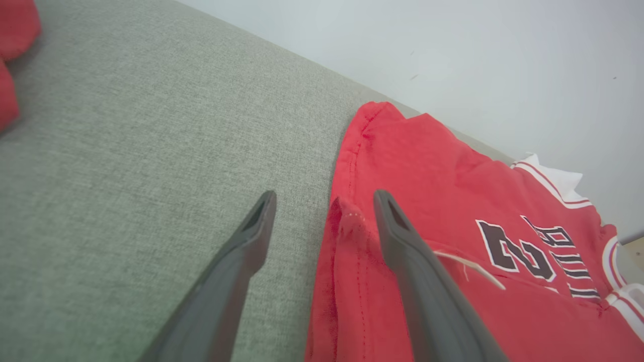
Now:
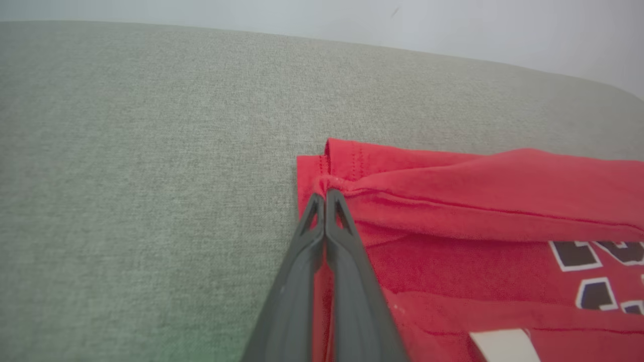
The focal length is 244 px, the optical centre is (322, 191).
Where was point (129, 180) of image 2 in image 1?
[188, 144]
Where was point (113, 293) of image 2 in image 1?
[160, 234]
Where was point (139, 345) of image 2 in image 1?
[176, 285]
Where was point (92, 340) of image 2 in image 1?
[133, 270]
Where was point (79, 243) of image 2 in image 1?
[135, 183]
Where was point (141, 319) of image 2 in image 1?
[181, 262]
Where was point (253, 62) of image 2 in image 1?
[300, 82]
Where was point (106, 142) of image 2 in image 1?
[171, 106]
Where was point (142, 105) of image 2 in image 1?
[206, 85]
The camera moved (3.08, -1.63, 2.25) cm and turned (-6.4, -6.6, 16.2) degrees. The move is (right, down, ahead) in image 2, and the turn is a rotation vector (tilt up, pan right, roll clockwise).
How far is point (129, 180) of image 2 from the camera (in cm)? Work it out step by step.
Same point in image 1: (188, 144)
Lens distortion: small
Corrected for the turn = (188, 144) rotated by (6.4, 6.6, -16.2) degrees = (209, 153)
Disparity in x = 209 - 129 = 80 px
Pixels from centre = 209 - 322 = -113 px
Depth = (focal length * move right - pixels from centre * move ahead) / disparity = (244 * 3.08 - (-113) * 2.25) / 80 = (751.52 - (-254.25)) / 80 = 1005.77 / 80 = 12.6 cm
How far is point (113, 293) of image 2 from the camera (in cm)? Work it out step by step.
Same point in image 1: (160, 234)
Lens distortion: too large to triangulate
Depth by eye ≈ 9.3 cm
